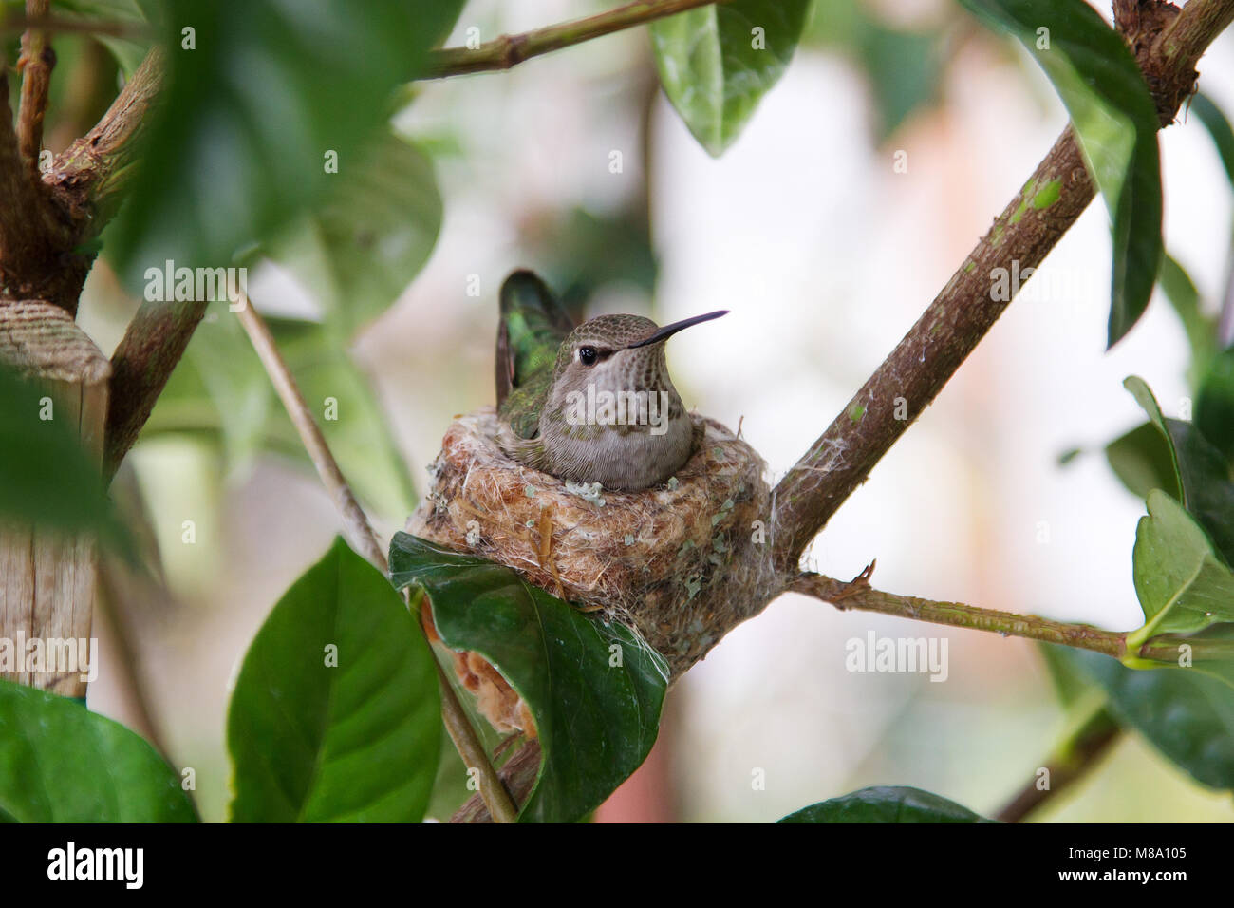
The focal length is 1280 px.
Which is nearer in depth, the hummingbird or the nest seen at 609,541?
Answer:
nest
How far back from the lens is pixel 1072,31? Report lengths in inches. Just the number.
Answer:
4
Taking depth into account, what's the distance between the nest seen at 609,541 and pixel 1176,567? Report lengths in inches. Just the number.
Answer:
3
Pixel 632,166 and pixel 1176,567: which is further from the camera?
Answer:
pixel 632,166
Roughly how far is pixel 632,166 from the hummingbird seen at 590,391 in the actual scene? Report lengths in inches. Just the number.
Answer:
3
